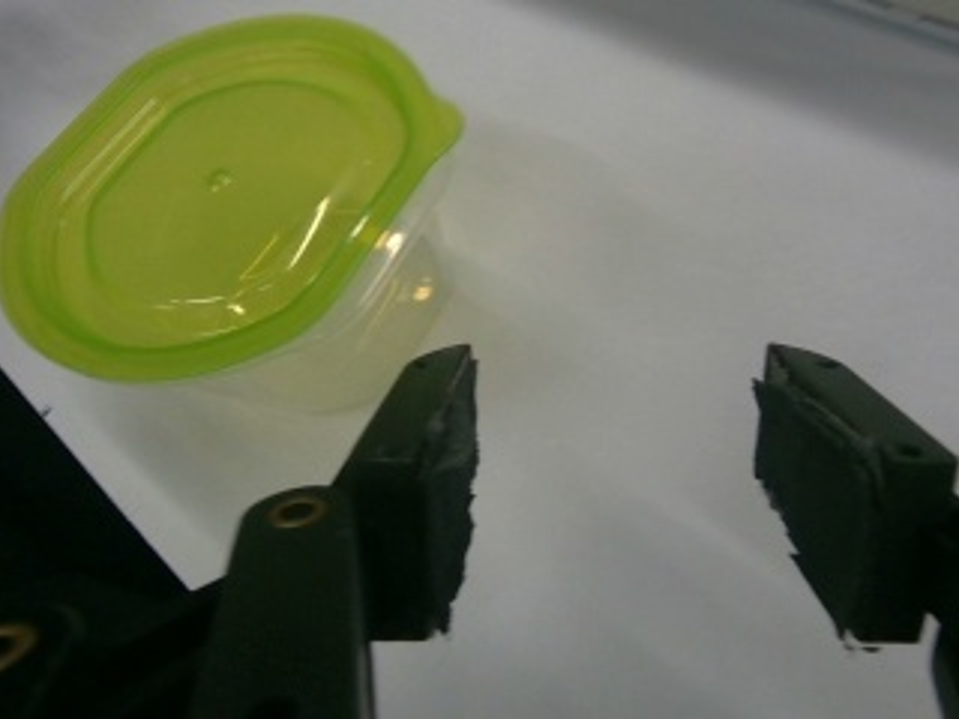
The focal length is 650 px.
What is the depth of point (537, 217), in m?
0.209
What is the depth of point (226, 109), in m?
0.163
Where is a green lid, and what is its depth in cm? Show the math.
Position in the image: (199, 211)
Endpoints: (58, 357), (378, 37)
Span in the image = sqrt((378 - 58)^2 + (357 - 37)^2) = 453 px
True span ≈ 10.3 cm
Distance from the camera = focal length * true span / span in the image = 650 * 10.3 / 453 = 14.8 cm
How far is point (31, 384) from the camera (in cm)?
21.3
